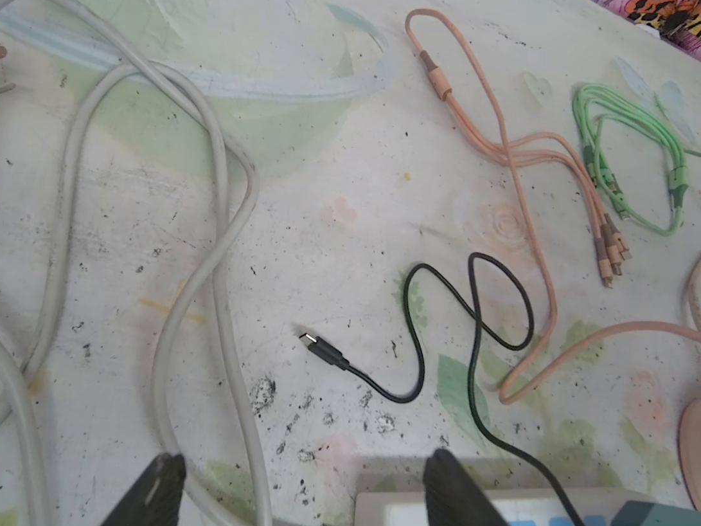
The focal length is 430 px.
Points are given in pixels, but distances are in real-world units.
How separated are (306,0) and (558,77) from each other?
0.26 m

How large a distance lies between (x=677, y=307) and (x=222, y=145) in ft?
1.28

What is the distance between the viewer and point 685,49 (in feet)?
2.09

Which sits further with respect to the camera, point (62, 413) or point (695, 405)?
point (695, 405)

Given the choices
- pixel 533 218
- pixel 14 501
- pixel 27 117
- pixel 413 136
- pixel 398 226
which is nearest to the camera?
pixel 14 501

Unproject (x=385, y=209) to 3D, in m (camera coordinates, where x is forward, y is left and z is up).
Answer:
(0.287, -0.021, 0.034)

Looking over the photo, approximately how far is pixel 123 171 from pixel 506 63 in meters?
0.34

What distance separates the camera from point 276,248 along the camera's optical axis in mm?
243

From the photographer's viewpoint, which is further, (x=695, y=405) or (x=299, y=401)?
(x=695, y=405)

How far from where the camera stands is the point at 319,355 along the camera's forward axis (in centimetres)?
23.3

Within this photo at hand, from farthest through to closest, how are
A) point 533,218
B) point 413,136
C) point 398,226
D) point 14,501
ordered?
point 533,218 → point 413,136 → point 398,226 → point 14,501

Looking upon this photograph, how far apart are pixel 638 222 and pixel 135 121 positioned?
0.42 meters

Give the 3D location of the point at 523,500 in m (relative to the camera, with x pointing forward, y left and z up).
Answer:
(0.235, -0.085, -0.110)

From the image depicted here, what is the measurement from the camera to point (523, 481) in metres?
0.27

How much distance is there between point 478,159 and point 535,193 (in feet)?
0.19

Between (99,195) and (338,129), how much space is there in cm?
15.5

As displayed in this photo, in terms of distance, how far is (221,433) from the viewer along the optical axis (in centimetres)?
20.3

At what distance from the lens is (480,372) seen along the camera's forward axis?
0.927ft

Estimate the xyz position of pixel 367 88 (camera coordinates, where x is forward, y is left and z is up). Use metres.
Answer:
(0.313, -0.011, 0.121)

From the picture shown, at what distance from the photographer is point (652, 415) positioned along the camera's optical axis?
340 millimetres

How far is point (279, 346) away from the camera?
228 mm

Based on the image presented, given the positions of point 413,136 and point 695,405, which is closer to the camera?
point 413,136

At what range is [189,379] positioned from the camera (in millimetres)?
203
